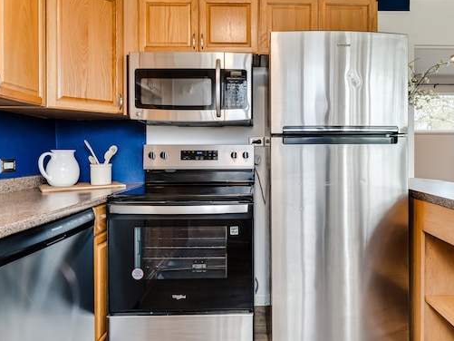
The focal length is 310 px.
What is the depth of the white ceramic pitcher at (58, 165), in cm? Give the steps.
Opposite edges: (38, 168), (79, 168)
Physical size ≈ 25.1 cm
Apparent size = 79 - 38 = 41 px
Distance = focal length × physical size / apparent size = 310 × 25.1 / 41 = 189.8 cm
